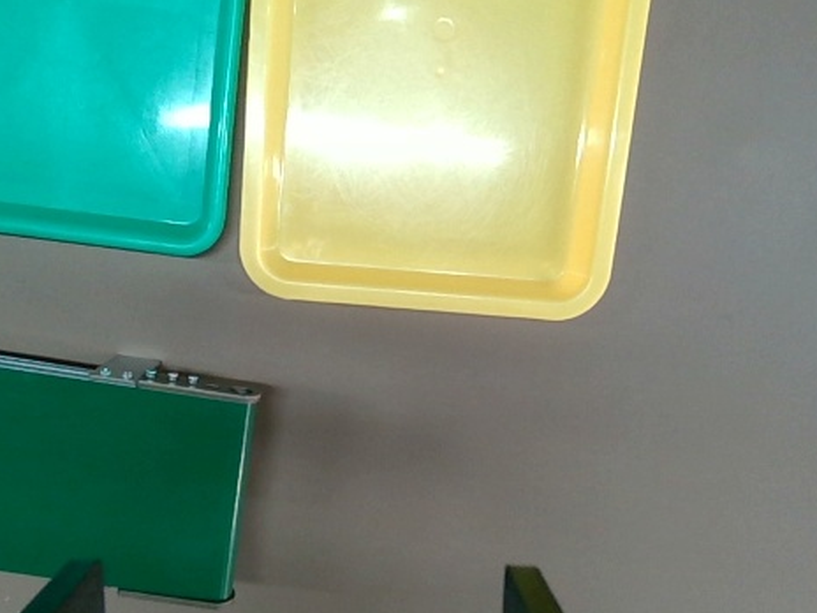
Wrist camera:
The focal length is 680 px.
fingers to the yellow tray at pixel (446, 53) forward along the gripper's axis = 34.5 cm
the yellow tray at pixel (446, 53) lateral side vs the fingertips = right
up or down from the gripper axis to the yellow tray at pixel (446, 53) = up
